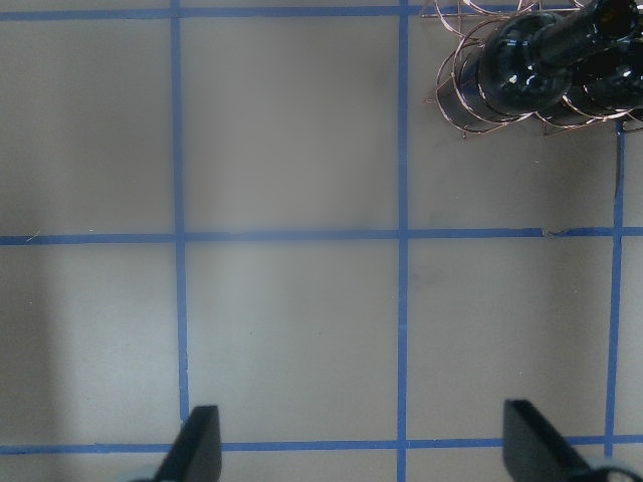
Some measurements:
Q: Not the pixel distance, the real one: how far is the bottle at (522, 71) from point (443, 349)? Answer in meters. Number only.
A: 0.309
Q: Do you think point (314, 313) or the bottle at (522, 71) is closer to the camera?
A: bottle at (522, 71)
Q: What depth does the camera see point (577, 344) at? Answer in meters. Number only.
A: 0.520
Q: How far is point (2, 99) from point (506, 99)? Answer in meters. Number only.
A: 0.506
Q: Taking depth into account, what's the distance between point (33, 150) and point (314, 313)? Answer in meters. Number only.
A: 0.352
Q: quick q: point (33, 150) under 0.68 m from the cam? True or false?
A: True.
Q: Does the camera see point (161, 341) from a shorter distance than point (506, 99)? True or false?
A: False.
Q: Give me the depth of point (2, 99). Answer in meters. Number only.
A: 0.493
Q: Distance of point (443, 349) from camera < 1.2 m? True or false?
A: True.
